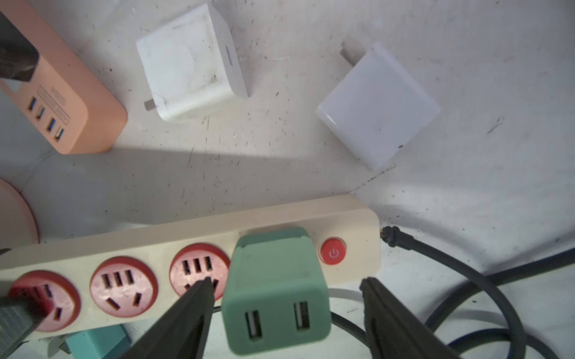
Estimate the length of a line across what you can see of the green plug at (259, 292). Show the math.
Actual size ≈ 4.0 cm
Edge pixels: (222, 299), (325, 280)
Size in the image = √((325 - 222)² + (299 - 280)²) = 105 px
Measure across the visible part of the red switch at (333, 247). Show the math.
Actual size ≈ 1.5 cm
Edge pixels: (333, 237), (333, 264)
Size in the image = 264 - 237 = 27 px
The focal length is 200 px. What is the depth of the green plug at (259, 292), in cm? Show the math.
Depth = focal length × actual size / size in the image = 200 × 4.0 / 105 = 7.6 cm
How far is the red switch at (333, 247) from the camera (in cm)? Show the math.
Depth = focal length × actual size / size in the image = 200 × 1.5 / 27 = 11.1 cm
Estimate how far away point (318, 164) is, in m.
0.154
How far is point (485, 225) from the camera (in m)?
0.139
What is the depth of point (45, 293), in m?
0.115
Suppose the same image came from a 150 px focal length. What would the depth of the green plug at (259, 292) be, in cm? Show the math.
Depth = focal length × actual size / size in the image = 150 × 4.0 / 105 = 5.7 cm
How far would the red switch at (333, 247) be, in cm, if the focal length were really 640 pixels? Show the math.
Depth = focal length × actual size / size in the image = 640 × 1.5 / 27 = 35.6 cm
